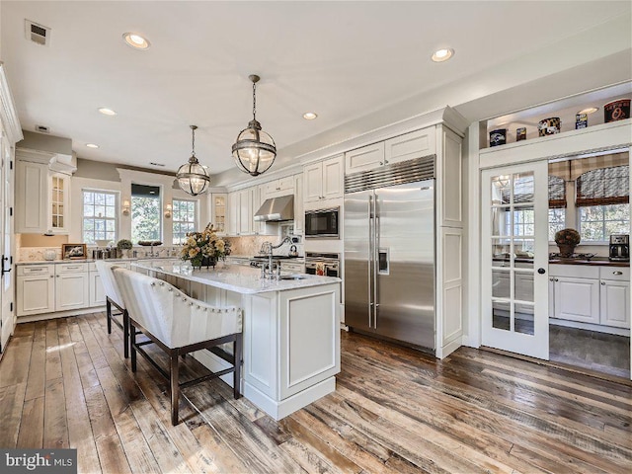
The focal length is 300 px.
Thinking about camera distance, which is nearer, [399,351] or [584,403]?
[584,403]

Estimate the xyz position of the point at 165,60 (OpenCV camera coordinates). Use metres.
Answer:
(-1.34, -1.57, 2.66)

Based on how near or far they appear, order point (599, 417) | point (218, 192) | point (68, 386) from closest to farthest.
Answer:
point (599, 417), point (68, 386), point (218, 192)

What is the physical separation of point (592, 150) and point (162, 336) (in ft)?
13.2

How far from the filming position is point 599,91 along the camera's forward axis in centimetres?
267

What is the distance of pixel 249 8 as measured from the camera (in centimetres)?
206

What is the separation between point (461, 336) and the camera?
354 cm

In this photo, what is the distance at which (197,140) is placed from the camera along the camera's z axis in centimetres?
482

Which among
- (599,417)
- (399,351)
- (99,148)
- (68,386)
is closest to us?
(599,417)

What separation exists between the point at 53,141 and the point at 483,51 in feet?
19.3

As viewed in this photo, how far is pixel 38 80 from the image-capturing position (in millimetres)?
3000

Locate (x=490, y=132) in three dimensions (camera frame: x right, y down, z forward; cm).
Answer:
(205, -123, 352)

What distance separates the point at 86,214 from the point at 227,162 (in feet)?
9.63

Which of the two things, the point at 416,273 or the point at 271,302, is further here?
the point at 416,273

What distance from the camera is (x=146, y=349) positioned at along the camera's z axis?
3.51 metres

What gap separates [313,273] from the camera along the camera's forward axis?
179 inches

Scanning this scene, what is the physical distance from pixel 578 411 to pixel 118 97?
5132 mm

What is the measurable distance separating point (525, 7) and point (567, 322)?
4.18 meters

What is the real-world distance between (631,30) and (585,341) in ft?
10.9

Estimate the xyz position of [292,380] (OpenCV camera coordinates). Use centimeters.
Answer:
(-17, 105, 218)

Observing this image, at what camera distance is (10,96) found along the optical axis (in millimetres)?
3037

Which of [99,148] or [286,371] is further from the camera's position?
[99,148]

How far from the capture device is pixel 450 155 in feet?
10.8
